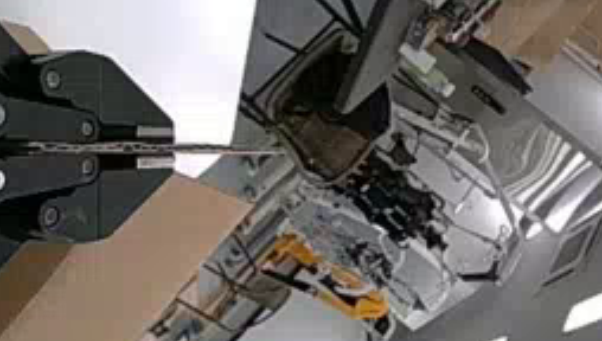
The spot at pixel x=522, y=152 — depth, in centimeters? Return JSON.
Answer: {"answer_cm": 463.2}
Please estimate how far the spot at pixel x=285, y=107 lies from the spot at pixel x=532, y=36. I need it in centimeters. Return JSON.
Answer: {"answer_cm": 98.9}
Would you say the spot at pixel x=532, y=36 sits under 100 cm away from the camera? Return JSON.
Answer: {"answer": false}
